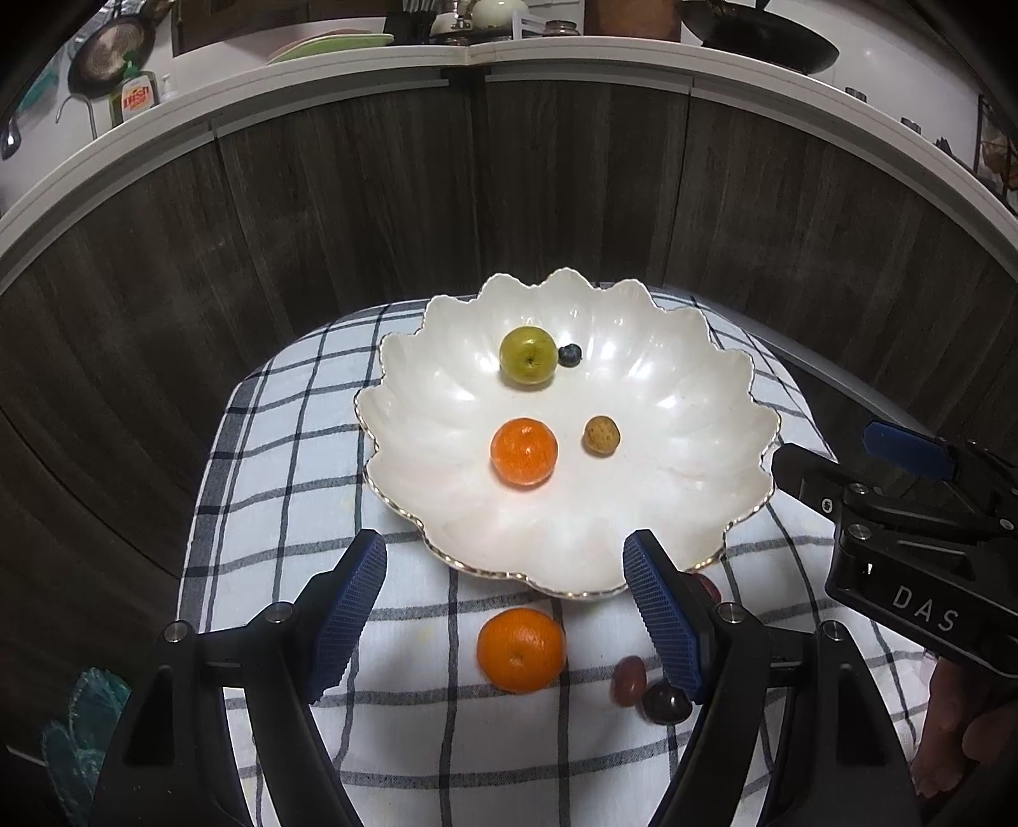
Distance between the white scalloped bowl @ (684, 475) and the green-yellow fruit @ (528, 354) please around 6.0 inches
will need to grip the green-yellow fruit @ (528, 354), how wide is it around 1.8 inches
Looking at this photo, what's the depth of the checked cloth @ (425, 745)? around 6.3 inches
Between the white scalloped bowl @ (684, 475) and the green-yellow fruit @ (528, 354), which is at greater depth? the green-yellow fruit
